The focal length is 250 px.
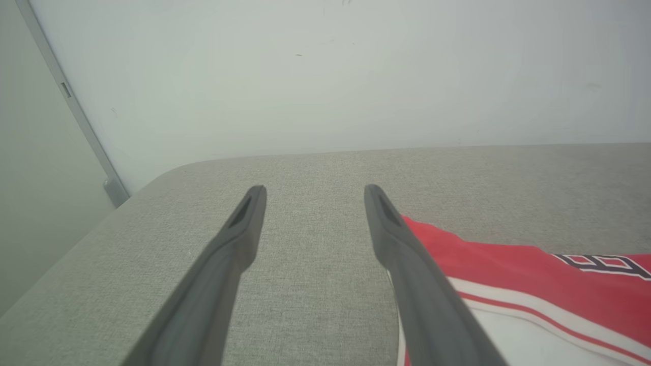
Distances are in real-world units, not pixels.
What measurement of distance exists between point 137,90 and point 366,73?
57.8cm

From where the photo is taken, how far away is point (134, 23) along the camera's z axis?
533 mm

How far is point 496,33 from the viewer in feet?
1.611

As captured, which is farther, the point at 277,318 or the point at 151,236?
the point at 151,236

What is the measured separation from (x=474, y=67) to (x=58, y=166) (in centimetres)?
104.1

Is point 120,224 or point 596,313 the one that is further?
point 120,224

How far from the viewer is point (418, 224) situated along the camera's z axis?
25.7 centimetres

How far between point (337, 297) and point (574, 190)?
0.324 m

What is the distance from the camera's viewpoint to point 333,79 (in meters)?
0.567

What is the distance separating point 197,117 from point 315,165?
16.03 inches

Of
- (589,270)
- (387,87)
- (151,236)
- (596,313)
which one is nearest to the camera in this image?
(596,313)

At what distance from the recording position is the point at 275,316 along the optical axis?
203mm

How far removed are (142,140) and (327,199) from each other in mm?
658

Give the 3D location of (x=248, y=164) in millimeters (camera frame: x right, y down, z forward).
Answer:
(-143, -20, 465)

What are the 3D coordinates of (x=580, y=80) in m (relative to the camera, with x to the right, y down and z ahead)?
(0.569, -0.212, 0.521)

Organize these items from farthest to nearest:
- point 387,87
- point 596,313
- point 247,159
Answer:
point 387,87, point 247,159, point 596,313

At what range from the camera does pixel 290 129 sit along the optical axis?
0.639m

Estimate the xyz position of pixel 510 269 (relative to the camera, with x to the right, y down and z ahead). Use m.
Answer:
(0.153, 0.078, 0.199)

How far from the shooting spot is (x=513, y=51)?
505 mm

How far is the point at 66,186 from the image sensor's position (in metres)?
0.627

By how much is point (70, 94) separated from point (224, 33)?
0.477 meters

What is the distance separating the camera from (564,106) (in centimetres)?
55.2

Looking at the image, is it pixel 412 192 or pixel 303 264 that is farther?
pixel 412 192
